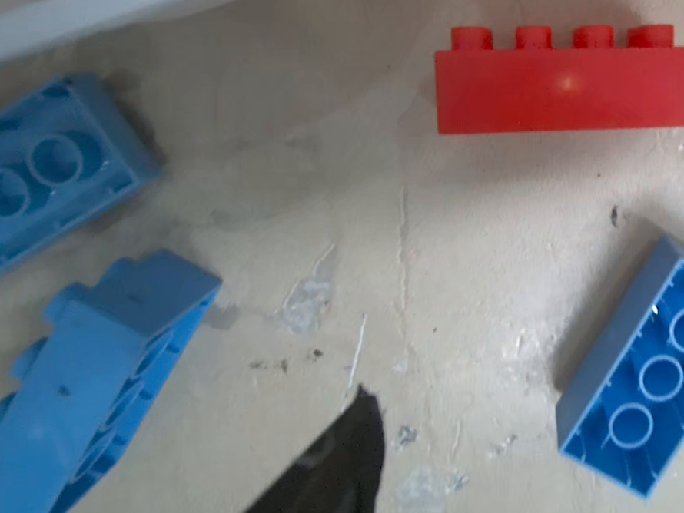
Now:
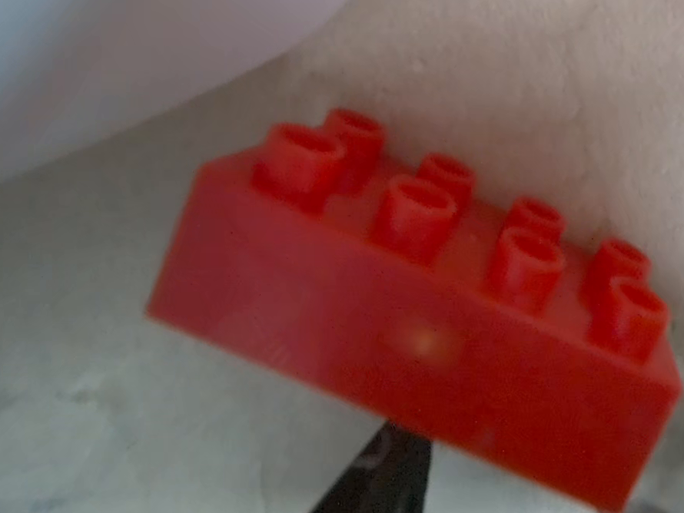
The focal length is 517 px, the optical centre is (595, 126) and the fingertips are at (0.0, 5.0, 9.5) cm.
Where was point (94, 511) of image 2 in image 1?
[294, 220]
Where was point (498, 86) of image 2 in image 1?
out of view
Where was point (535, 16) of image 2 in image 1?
out of view
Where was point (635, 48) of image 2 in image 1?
out of view
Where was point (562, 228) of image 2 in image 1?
[610, 26]
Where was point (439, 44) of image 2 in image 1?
out of view
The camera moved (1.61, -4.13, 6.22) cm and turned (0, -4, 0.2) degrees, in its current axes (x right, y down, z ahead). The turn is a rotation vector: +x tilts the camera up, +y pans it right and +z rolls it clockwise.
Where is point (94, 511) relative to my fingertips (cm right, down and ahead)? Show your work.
Match in image 1: (294, 220)
Lens distortion: small
With the camera's turn undone = (294, 220) rotated by (0, 4, -0.2) degrees = (341, 217)
Disparity in y = 217 - 511 = -294 px
Pixels from centre = 217 - 126 = 91 px
Depth = (focal length × move down - pixels from centre × move ahead) / disparity = (517 × (-4.13) - 91 × 6.22) / (-294) = (-2135.21 - 566.02) / (-294) = -2701.23 / (-294) = 9.2 cm
Right of the camera ≈ -9.0 cm
Down from the camera ≈ 6.5 cm
From the fingertips = (right, down, depth) - fingertips = (-9.0, 6.5, 9.2) - (0.0, 5.0, 9.5) = (-9.0, 1.5, -0.3) cm
Would closing now pinch that exact spot? no
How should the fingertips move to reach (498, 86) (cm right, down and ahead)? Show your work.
Match in image 1: out of view, so can't triangulate
Estimated depth ≈ 8.8 cm
Right of the camera = (x - centre x) × depth / focal length = (498 - 595) × 8.8 / 517 = -1.7 cm
Down from the camera = (y - centre y) × depth / focal length = (86 - 126) × 8.8 / 517 = -0.7 cm
From the fingertips = (right, down, depth) - fingertips = (-1.7, -0.7, 8.8) - (0.0, 5.0, 9.5) = (-1.7, -5.7, -0.7) cm
Would closing now pinch that exact spot? no
